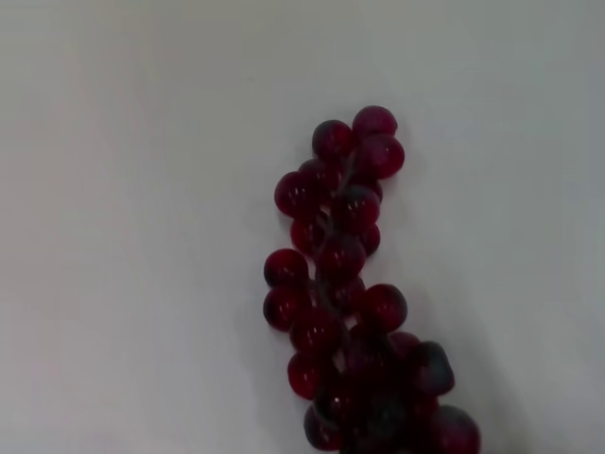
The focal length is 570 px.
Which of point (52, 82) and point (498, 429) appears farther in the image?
point (52, 82)

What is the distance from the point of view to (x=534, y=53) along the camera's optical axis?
0.773 feet

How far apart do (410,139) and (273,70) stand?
0.217 ft

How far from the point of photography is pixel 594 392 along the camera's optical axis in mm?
201

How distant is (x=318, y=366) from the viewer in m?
0.185

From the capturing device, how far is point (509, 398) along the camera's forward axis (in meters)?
0.203

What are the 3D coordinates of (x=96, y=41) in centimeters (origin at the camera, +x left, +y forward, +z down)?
(9.0, 26.2, -8.5)

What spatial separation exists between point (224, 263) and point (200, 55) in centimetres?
9.5

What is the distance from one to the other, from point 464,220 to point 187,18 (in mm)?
150

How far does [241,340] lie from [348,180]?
7.2 centimetres

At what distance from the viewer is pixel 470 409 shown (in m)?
0.202

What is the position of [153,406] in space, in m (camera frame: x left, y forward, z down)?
(0.052, 0.213, 0.065)

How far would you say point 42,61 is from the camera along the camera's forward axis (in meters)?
0.263

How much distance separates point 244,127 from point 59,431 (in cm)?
13.7

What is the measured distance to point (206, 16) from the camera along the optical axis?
0.849 ft

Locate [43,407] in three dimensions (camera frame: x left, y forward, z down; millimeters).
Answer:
(94, 216, 66)

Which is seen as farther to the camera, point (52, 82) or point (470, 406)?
point (52, 82)

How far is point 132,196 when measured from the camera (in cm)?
23.8

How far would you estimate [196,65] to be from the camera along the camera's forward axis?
0.253 m

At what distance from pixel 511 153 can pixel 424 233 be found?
0.153 ft
